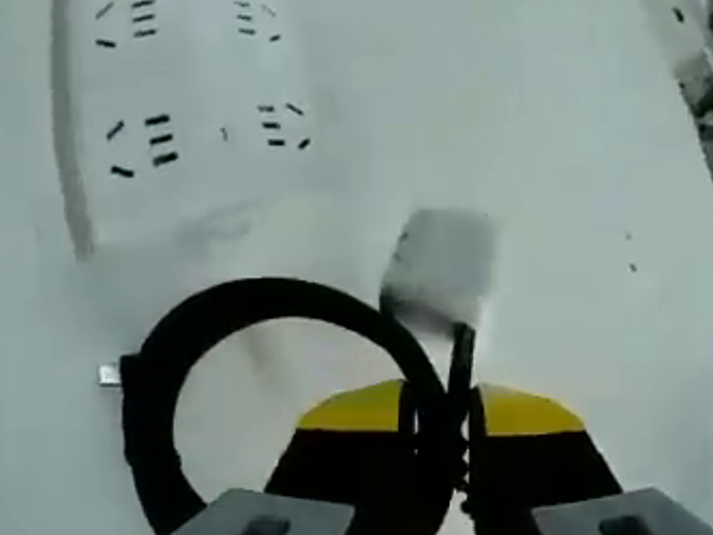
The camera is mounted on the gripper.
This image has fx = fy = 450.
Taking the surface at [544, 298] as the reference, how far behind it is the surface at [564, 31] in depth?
12 cm
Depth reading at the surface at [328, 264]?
20 cm
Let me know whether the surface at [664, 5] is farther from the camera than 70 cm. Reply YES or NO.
YES
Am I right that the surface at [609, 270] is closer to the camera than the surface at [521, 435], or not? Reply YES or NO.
NO
